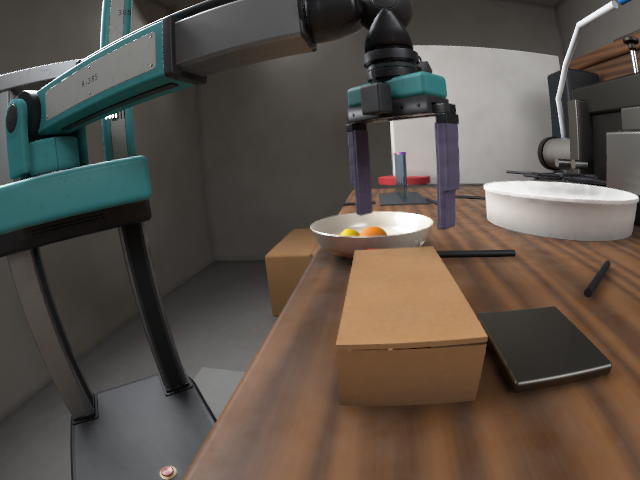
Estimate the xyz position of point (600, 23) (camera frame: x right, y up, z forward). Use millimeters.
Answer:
(2373, 1831, 1579)

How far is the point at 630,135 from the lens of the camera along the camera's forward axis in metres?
0.618

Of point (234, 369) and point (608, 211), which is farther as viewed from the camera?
point (234, 369)

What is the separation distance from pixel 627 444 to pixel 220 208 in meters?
3.410

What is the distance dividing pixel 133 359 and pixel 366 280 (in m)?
1.784

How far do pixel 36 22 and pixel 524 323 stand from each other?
2.363 metres

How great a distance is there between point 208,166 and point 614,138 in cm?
325.8

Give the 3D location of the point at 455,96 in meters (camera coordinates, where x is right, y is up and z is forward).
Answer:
(0.781, 0.827, 1.645)

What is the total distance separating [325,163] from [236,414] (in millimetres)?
2902

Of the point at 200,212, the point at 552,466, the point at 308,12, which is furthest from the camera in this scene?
the point at 200,212

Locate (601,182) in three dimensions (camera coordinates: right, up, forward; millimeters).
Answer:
(638, 130, 538)

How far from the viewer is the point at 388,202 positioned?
3.820 feet

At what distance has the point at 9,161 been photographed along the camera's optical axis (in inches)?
16.79

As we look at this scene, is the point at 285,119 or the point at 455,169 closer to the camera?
the point at 455,169

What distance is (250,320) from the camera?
202.1cm

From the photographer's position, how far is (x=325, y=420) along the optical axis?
0.660ft

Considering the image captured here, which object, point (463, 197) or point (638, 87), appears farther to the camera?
point (463, 197)

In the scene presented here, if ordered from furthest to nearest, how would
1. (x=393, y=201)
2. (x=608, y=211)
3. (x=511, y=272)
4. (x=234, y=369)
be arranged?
(x=234, y=369) > (x=393, y=201) > (x=608, y=211) > (x=511, y=272)

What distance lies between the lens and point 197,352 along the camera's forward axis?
5.425 ft

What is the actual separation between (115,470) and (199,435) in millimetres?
265

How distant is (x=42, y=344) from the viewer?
0.657m

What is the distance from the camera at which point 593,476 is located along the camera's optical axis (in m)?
0.104

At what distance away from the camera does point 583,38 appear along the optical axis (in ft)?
6.197
